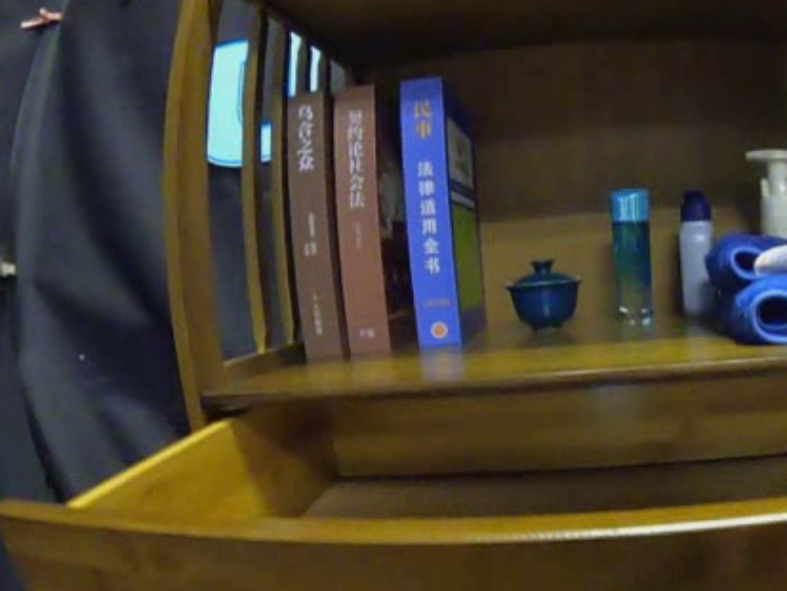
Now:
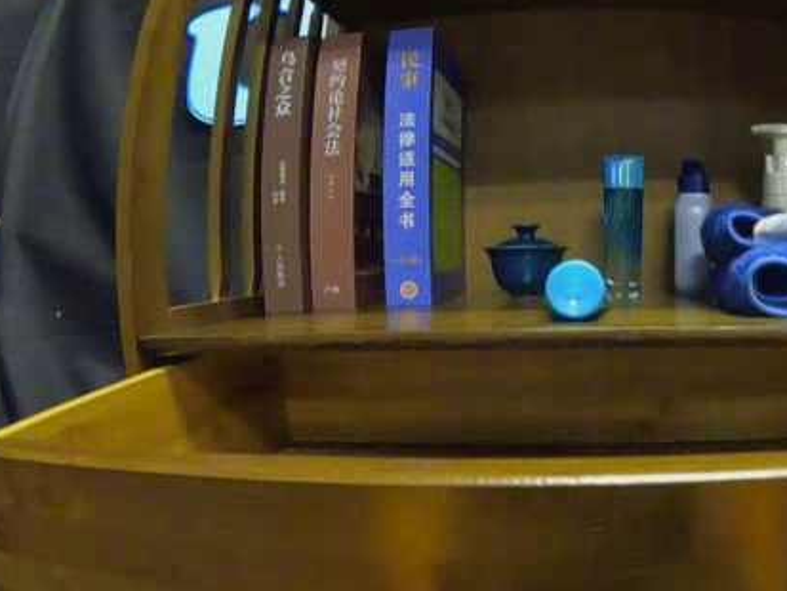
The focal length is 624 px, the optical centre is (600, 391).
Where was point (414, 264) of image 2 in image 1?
[442, 306]
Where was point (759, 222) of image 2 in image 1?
[759, 256]
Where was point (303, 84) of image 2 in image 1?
[323, 138]
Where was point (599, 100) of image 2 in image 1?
[600, 131]
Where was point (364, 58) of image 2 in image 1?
[379, 109]
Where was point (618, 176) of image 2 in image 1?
[624, 210]
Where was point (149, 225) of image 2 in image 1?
[198, 286]
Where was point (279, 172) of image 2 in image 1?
[308, 225]
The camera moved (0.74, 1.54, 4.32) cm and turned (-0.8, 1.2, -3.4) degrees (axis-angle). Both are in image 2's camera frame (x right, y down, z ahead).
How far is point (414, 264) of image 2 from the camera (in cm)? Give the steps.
In image 1: (442, 306)
Lens distortion: too large to triangulate
Depth ≈ 46.7 cm
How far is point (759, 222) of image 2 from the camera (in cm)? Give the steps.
In image 1: (759, 256)
Lens distortion: too large to triangulate
Depth ≈ 36.1 cm
